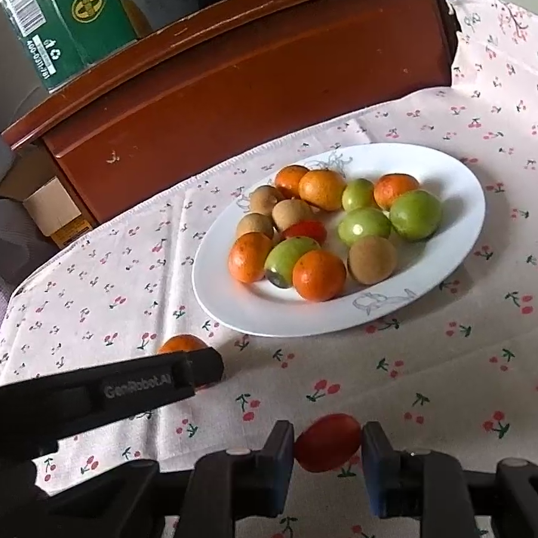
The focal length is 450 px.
Question: If a grayscale depth render shows close things white and distant things black, which would be whiter, the green fruit at (286, 253) or the small red tomato at (332, 436)?
Answer: the small red tomato

Question: In a top-to-bottom list of what's in the photo, would the small red tomato at (332, 436) be placed ahead of the green fruit at (286, 253)?
Answer: no

